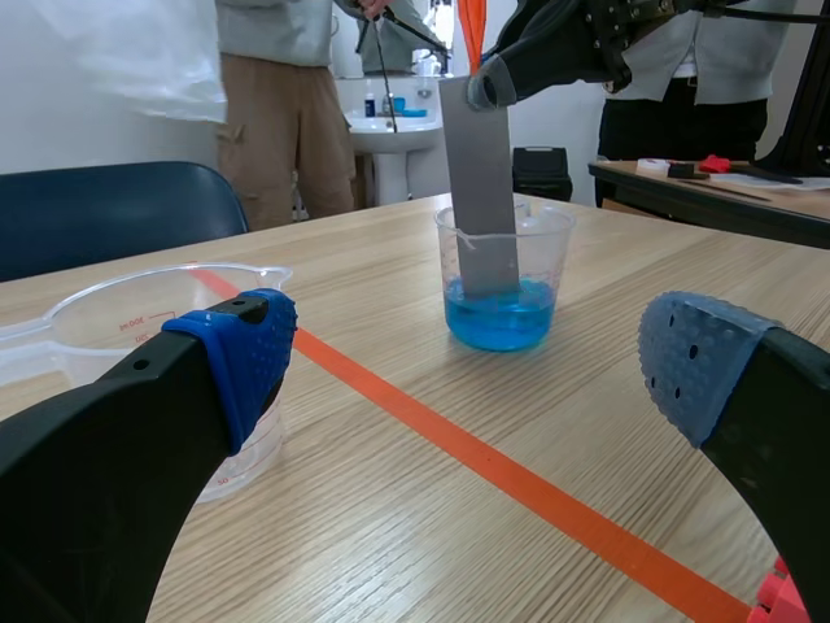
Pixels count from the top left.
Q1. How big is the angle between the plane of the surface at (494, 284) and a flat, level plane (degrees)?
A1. Around 83°.

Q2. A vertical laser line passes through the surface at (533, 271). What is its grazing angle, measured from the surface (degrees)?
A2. Around 8°.

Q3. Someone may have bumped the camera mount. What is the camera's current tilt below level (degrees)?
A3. Around 24°.

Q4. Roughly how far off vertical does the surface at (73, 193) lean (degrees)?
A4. Around 26°.

